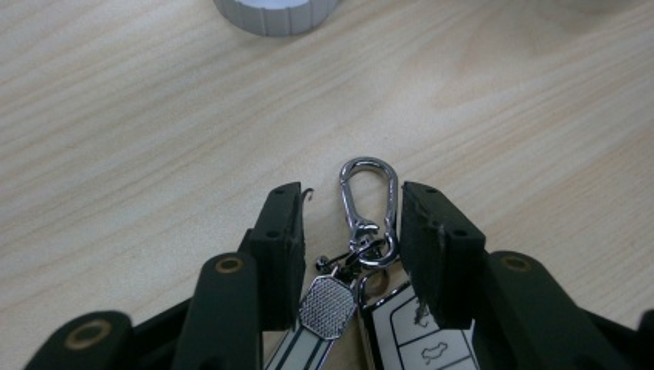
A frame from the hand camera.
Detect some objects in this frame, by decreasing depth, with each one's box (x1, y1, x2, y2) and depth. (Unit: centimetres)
1. silver carabiner keychain: [339, 157, 399, 268], 10.9 cm
2. car key fob: [358, 278, 480, 370], 10.1 cm

